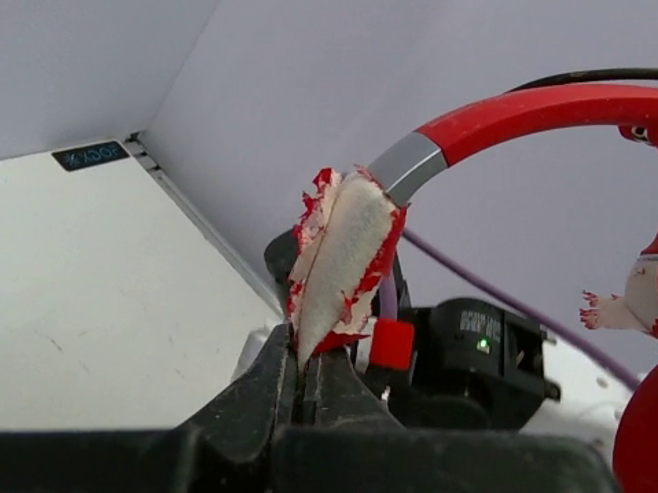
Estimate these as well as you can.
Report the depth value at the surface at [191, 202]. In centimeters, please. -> 83.0 centimeters.
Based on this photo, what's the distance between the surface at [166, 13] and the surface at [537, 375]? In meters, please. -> 0.596 meters.
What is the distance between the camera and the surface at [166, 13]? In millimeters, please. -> 661 millimeters.
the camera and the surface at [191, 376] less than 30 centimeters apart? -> No.
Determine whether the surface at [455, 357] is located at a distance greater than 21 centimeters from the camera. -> Yes.
